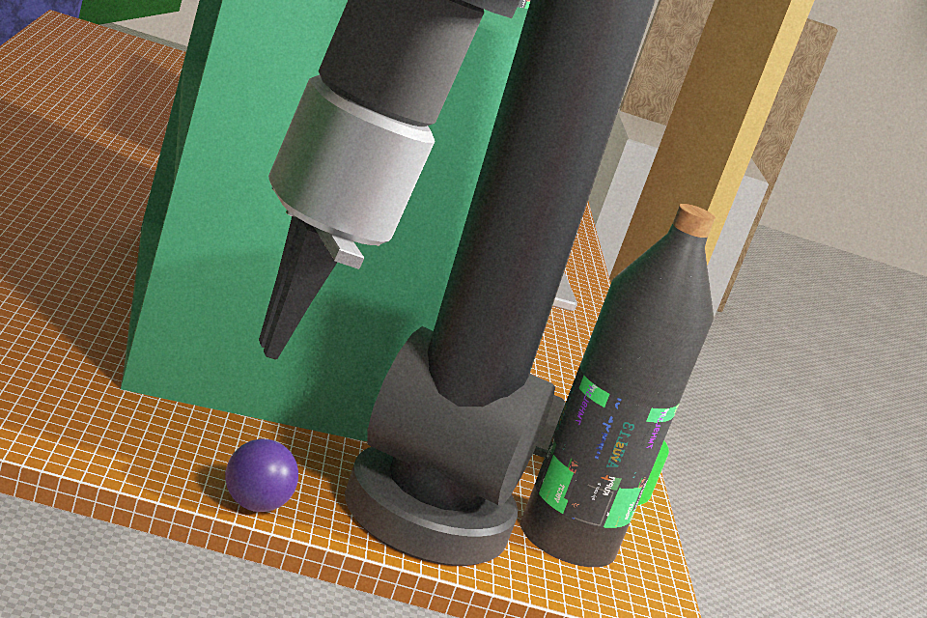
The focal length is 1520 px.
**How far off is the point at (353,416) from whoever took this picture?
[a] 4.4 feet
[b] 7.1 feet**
a

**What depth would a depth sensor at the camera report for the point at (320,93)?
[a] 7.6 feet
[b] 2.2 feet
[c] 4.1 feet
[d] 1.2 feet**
b

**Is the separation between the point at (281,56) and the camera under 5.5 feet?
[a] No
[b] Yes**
b

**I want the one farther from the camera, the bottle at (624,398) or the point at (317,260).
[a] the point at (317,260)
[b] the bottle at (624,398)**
b

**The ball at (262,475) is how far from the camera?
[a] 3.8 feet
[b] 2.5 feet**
a

